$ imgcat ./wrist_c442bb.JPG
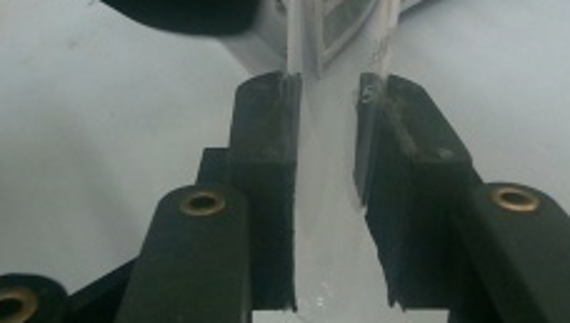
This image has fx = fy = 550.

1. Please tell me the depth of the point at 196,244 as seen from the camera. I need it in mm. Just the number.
66
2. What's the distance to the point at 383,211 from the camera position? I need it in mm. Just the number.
87
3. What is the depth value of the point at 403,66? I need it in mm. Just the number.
275
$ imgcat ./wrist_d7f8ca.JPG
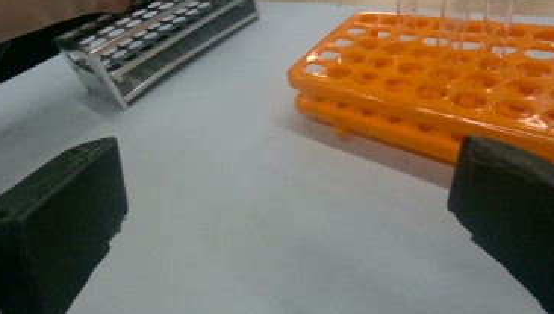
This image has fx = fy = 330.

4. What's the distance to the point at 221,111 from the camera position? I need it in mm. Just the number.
330
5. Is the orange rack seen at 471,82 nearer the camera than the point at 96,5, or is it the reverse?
orange rack seen at 471,82
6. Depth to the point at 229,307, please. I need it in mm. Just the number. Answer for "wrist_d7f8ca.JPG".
188
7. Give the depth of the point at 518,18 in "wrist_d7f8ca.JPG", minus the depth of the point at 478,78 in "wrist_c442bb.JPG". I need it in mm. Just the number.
82
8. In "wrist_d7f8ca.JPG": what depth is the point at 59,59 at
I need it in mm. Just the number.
521
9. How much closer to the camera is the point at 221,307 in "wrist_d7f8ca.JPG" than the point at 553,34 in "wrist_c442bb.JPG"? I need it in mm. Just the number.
91
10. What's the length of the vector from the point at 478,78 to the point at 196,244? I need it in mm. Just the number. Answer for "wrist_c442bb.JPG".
232
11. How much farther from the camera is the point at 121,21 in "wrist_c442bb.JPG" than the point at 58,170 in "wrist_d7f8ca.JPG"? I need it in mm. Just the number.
256
